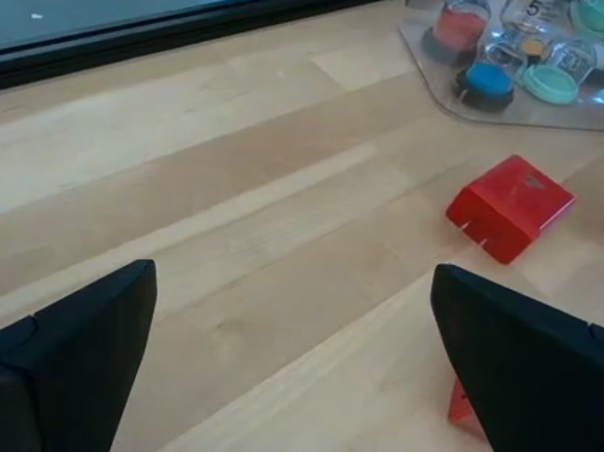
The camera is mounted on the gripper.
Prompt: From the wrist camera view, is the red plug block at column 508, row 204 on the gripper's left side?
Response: No.

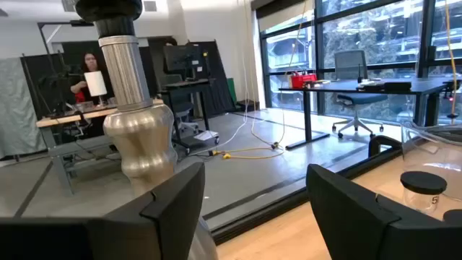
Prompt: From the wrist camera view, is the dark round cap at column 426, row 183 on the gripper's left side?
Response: No.

